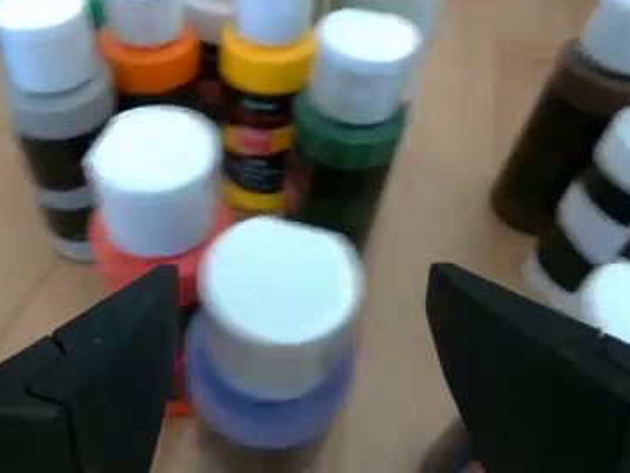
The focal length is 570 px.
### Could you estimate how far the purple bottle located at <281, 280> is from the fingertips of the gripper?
Around 0.6 inches to the purple bottle located at <281, 280>.

